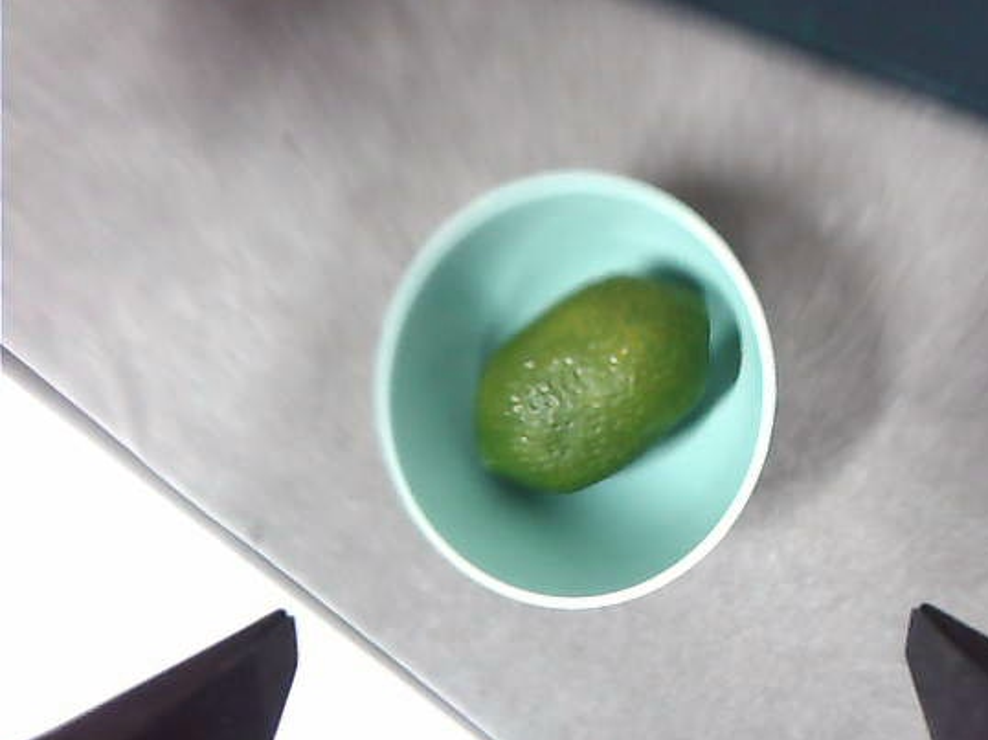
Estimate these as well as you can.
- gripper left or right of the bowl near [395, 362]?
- right
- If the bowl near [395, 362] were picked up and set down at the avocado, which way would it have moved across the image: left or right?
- right
